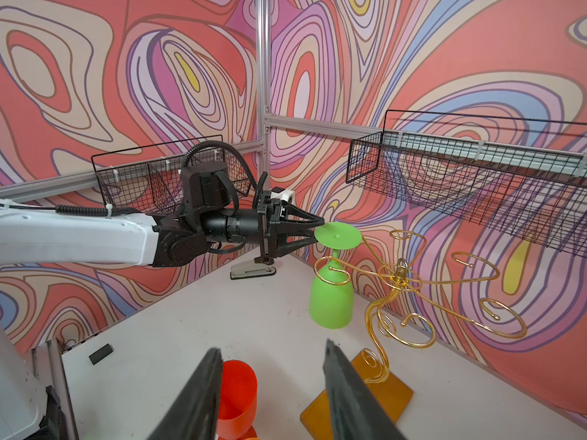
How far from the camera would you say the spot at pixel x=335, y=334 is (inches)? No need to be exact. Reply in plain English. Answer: The camera is separated from the spot at pixel x=335, y=334 by 26 inches.
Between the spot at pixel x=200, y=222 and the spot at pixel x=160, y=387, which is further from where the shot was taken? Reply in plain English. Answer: From the camera's viewpoint, the farther of the spot at pixel x=160, y=387 and the spot at pixel x=200, y=222 is the spot at pixel x=160, y=387.
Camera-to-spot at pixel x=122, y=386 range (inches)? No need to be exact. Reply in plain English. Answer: The distance from the camera to the spot at pixel x=122, y=386 is 20 inches.
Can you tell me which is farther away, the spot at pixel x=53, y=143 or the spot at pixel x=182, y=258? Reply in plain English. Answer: Measured from the camera, the farther of the spot at pixel x=53, y=143 and the spot at pixel x=182, y=258 is the spot at pixel x=53, y=143.
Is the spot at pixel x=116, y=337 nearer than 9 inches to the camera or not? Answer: no
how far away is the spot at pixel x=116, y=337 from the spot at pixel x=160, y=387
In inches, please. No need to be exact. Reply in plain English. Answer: The Euclidean distance from the spot at pixel x=160, y=387 to the spot at pixel x=116, y=337 measures 8 inches.
